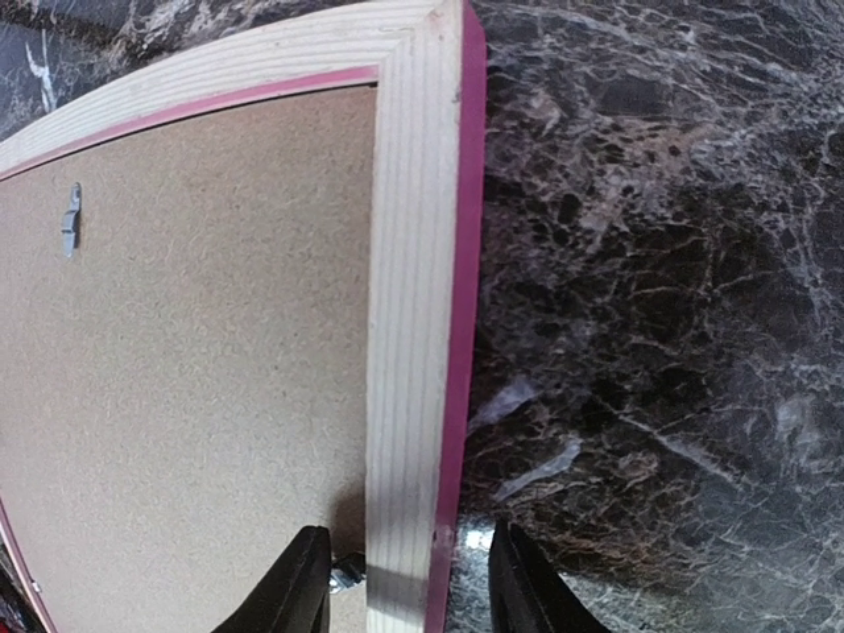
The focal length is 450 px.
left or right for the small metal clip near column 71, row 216 left
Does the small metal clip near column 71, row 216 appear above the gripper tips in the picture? yes
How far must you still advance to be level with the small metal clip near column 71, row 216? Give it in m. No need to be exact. 0.06
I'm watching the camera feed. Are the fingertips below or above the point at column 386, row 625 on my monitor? above
